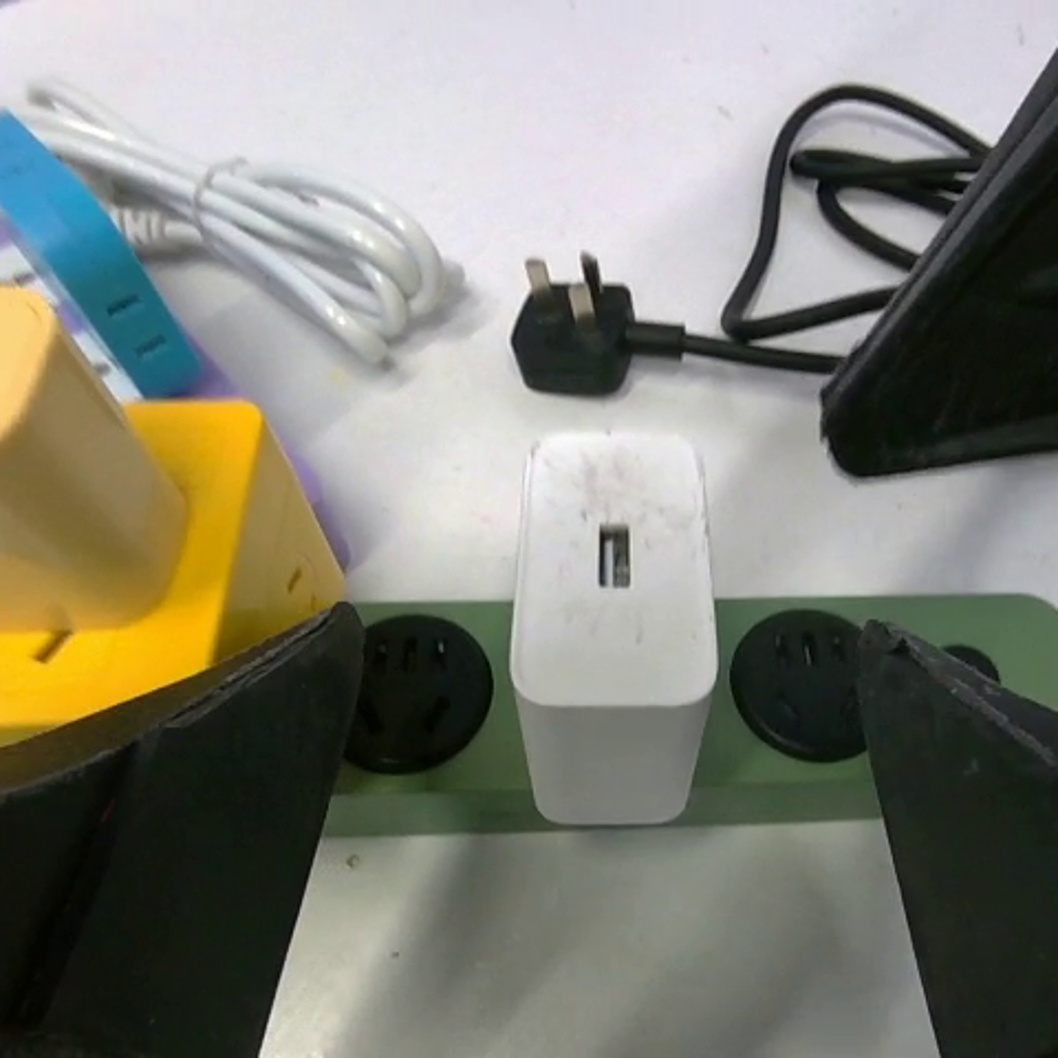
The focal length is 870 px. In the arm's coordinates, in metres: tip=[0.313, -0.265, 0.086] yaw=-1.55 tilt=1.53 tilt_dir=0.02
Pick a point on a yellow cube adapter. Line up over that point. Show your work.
Yellow cube adapter: pixel (144, 538)
Where the gripper would land: (608, 637)
Error right in the image ≈ -0.067 m
Error up in the image ≈ -0.004 m
Image right, in the arm's axes = (cos(yaw), sin(yaw)) = (cos(-1.55), sin(-1.55)) = (0.021, -1.000)
Image up, in the arm's axes = (-sin(yaw), cos(yaw)) = (1.000, 0.021)
Move = error right × image right + error up × image up = -0.067 × (0.021, -1.000) + (-0.004) × (1.000, 0.021) = (-0.005, 0.067) m
Target = tip + move = (0.313, -0.265) + (-0.005, 0.067) = (0.308, -0.198) m
Length of the move = √((-0.005)² + 0.067²) = 0.067 m
Lined up to begin with (within 0.02 m)? 0.067 ≥ 0.02, so no
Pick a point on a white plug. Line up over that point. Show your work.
White plug: pixel (613, 655)
Where the gripper would land: (608, 637)
Error right in the image ≈ 0.001 m
Error up in the image ≈ -0.013 m
Image right, in the arm's axes = (cos(yaw), sin(yaw)) = (cos(-1.55), sin(-1.55)) = (0.021, -1.000)
Image up, in the arm's axes = (-sin(yaw), cos(yaw)) = (1.000, 0.021)
Move = error right × image right + error up × image up = 0.001 × (0.021, -1.000) + (-0.013) × (1.000, 0.021) = (-0.013, -0.001) m
Target = tip + move = (0.313, -0.265) + (-0.013, -0.001) = (0.300, -0.266) m
Length of the move = √((-0.013)² + (-0.001)²) = 0.013 m
Lined up to begin with (within 0.02 m)? 0.013 < 0.02, so yes
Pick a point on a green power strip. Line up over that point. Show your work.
Green power strip: pixel (746, 781)
Where the gripper would land: (608, 637)
Error right in the image ≈ 0.029 m
Error up in the image ≈ -0.009 m
Image right, in the arm's axes = (cos(yaw), sin(yaw)) = (cos(-1.55), sin(-1.55)) = (0.021, -1.000)
Image up, in the arm's axes = (-sin(yaw), cos(yaw)) = (1.000, 0.021)
Move = error right × image right + error up × image up = 0.029 × (0.021, -1.000) + (-0.009) × (1.000, 0.021) = (-0.008, -0.029) m
Target = tip + move = (0.313, -0.265) + (-0.008, -0.029) = (0.305, -0.294) m
Length of the move = √((-0.008)² + (-0.029)²) = 0.030 m
Lined up to begin with (within 0.02 m)? 0.030 ≥ 0.02, so no
